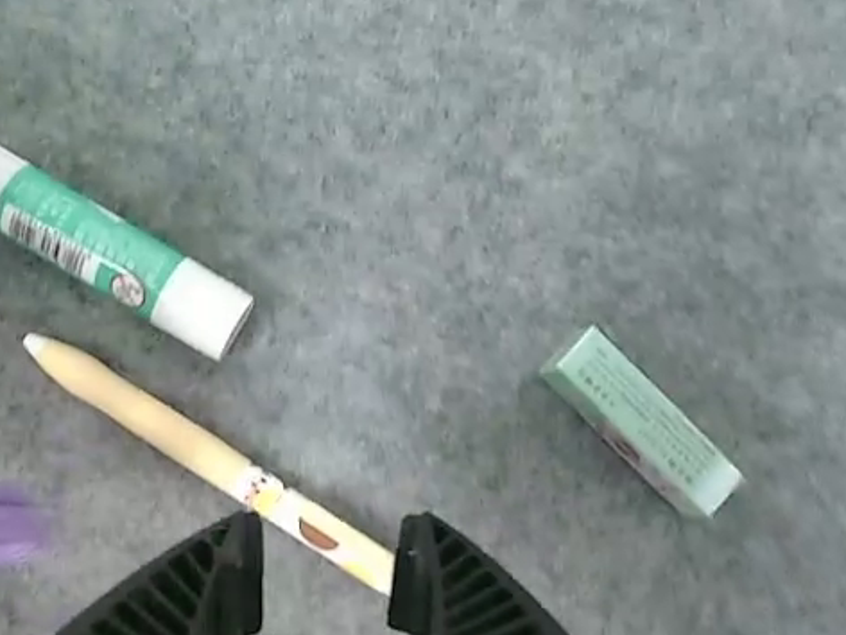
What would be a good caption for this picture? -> A robot gripper hovers over a few small items scattered on a grey surface.
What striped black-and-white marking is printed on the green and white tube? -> A barcode
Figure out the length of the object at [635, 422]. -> around 6.3 centimetres
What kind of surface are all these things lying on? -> They are lying on a mottled grey surface that looks like felt or carpet.
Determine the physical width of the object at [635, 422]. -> around 2.2 centimetres
